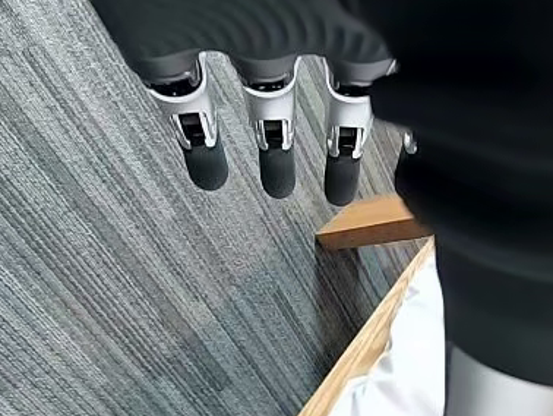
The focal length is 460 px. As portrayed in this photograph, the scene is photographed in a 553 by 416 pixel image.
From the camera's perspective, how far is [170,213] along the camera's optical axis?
0.61m

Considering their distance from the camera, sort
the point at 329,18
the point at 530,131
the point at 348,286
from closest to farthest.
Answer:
the point at 530,131, the point at 329,18, the point at 348,286

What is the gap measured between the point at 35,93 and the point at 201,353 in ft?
1.14

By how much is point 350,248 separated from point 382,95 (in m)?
0.79

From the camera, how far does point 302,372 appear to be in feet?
2.34

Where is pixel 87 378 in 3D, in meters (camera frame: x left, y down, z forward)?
(0.205, 0.187, 0.510)

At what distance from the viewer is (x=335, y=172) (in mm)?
190

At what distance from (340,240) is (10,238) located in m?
0.46

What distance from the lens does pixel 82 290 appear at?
0.53 m

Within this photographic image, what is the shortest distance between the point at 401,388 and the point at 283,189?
0.682ft

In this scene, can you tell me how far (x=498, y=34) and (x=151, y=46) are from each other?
6.6 centimetres

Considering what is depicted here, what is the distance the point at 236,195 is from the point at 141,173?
0.459 ft

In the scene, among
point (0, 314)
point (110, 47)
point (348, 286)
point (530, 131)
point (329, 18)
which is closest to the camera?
point (530, 131)

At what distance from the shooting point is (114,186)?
57.4 centimetres

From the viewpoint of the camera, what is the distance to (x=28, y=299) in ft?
1.62

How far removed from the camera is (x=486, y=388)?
5.7cm

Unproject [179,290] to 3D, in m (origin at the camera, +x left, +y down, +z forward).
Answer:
(0.124, 0.108, 0.600)

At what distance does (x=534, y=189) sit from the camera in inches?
1.86

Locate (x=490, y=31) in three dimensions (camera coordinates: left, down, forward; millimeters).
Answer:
(-21, -17, 46)

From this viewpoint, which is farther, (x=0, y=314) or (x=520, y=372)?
(x=0, y=314)

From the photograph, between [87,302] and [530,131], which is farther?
[87,302]

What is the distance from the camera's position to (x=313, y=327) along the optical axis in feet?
2.45

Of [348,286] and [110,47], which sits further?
[348,286]
